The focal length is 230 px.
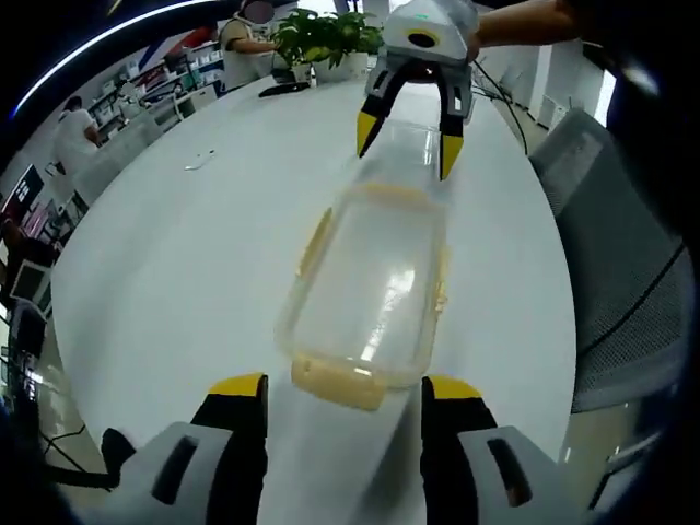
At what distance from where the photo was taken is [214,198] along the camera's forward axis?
0.26m

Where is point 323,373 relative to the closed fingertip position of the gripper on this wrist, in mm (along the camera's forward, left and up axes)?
(11, 12, -14)

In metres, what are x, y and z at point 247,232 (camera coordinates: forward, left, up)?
(0.219, 0.101, 0.038)

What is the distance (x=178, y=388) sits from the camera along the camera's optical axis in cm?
13.6

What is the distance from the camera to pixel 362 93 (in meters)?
0.48

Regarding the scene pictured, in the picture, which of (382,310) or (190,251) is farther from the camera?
(190,251)

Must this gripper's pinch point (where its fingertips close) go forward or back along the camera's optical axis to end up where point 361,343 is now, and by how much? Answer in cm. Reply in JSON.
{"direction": "forward", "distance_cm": 3.0}

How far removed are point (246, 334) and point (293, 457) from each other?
0.10 metres

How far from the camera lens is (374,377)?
0.14 meters

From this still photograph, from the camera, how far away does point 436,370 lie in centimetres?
14.0

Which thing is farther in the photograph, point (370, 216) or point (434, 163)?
point (434, 163)

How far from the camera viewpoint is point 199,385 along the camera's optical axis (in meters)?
0.14

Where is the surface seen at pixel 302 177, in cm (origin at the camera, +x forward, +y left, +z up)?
(26.3, 5.3, 11.2)

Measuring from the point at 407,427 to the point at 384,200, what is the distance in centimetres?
20.4

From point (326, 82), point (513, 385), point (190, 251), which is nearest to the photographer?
point (513, 385)

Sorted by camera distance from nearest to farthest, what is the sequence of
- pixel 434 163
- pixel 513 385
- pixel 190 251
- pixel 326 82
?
pixel 513 385 → pixel 190 251 → pixel 434 163 → pixel 326 82

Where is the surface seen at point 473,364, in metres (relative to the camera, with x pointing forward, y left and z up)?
(0.139, -0.091, -0.068)

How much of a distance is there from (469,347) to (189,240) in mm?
297

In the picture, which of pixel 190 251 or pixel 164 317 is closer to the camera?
pixel 164 317

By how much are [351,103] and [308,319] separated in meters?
0.49

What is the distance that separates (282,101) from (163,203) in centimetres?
43.8

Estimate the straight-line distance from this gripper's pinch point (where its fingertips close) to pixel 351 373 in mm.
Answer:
19

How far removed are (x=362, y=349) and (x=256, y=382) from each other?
0.262 feet

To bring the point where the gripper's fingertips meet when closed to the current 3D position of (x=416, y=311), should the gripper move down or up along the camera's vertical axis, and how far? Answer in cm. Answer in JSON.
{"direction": "up", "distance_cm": 2.0}

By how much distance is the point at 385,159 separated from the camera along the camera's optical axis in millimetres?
276

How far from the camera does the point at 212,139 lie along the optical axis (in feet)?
1.30

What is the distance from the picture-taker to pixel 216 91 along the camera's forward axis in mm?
2092
